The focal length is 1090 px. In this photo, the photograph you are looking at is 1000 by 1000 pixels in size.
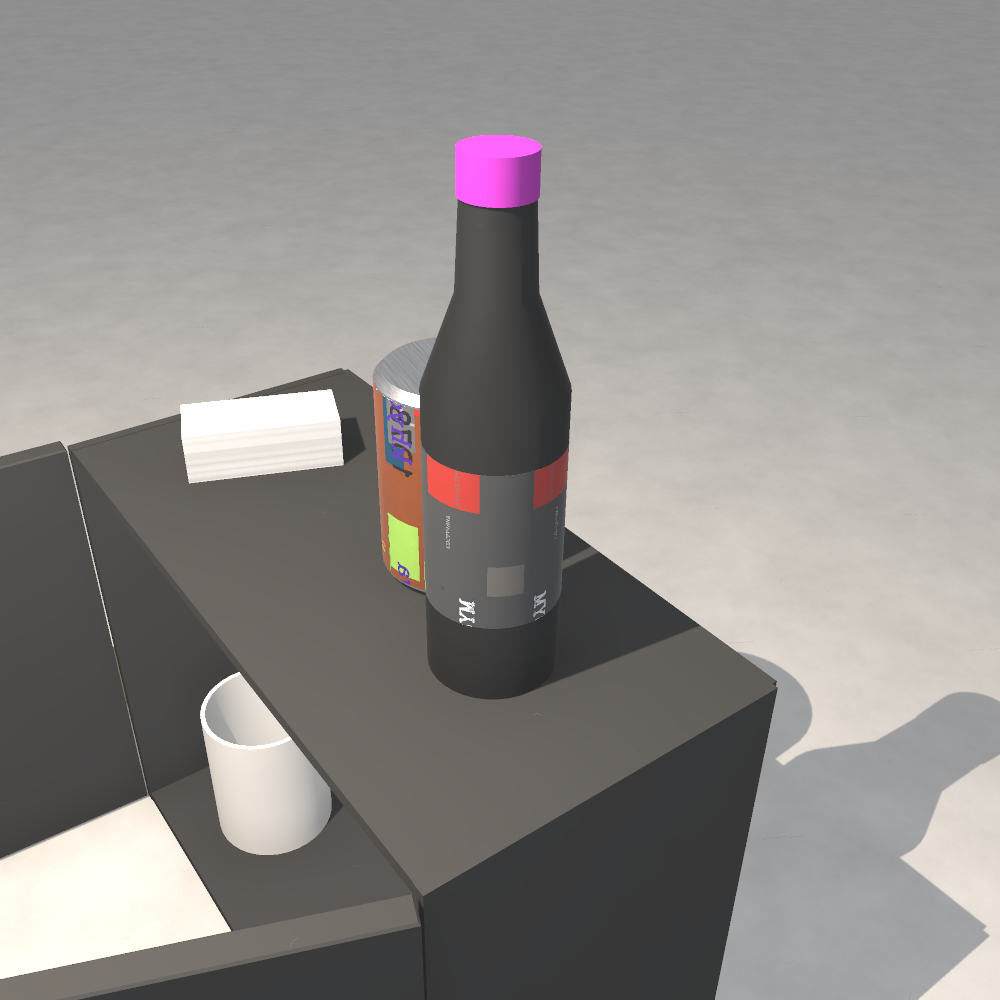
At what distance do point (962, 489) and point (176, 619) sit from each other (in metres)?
0.87

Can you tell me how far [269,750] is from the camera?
28.10 inches

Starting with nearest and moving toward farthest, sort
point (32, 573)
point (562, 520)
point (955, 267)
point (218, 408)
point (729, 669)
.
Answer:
point (562, 520) < point (729, 669) < point (218, 408) < point (32, 573) < point (955, 267)

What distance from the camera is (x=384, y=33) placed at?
347.8cm

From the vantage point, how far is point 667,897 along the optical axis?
51.5 centimetres

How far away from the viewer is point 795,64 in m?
3.15

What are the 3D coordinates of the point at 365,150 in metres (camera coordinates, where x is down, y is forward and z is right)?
(-0.746, 2.324, -0.287)

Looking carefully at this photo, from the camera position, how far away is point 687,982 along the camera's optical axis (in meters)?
0.58

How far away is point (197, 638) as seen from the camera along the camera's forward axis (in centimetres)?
77.4

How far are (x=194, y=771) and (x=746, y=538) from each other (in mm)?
589

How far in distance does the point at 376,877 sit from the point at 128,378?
869 mm

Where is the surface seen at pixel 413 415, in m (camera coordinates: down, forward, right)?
(-0.038, 0.483, -0.038)

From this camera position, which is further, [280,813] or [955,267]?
[955,267]

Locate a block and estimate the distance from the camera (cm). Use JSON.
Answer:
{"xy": [261, 435], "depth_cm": 62.0}

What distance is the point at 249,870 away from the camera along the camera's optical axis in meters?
0.76

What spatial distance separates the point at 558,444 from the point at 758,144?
7.201 feet

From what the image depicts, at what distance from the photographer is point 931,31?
363.7 centimetres

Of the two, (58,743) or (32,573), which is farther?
(58,743)
